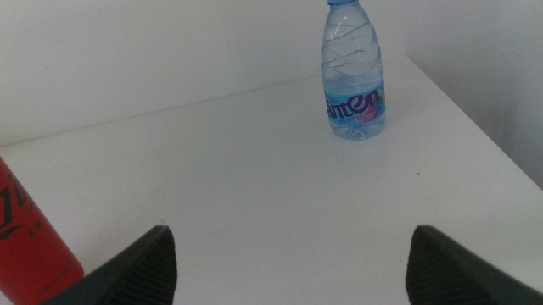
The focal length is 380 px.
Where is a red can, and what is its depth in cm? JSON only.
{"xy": [40, 266], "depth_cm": 29.0}
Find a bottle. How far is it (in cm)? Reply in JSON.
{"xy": [351, 64], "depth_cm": 39.2}
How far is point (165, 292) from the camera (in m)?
0.109
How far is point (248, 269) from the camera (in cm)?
31.3
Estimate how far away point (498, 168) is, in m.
0.352
